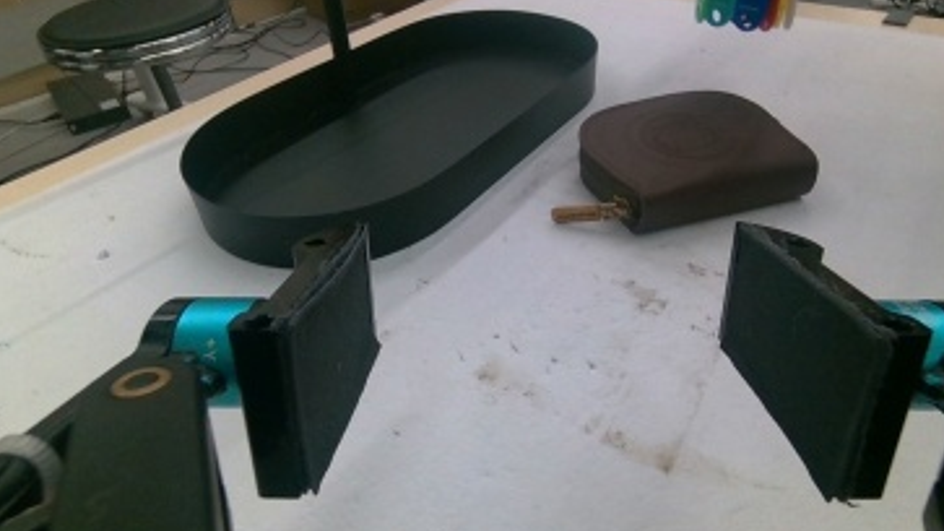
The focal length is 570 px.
- From this photo, how wide is the pouch @ (695, 160), in millimeters?
- Somewhere near 110 mm.
